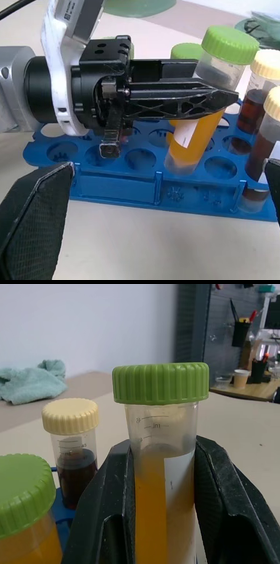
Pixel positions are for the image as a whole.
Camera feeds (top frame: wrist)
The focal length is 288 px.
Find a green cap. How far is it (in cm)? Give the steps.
Location: (230, 45)
Edges: (205, 34), (255, 55)
Apparent span = sqrt((255 - 205)^2 + (55 - 34)^2) = 54 px
Real span: about 3.3 cm
Distance = focal length * real span / apparent span = 288 * 3.3 / 54 = 17.6 cm
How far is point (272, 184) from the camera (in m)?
0.094
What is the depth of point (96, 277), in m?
0.212
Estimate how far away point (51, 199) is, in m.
0.079
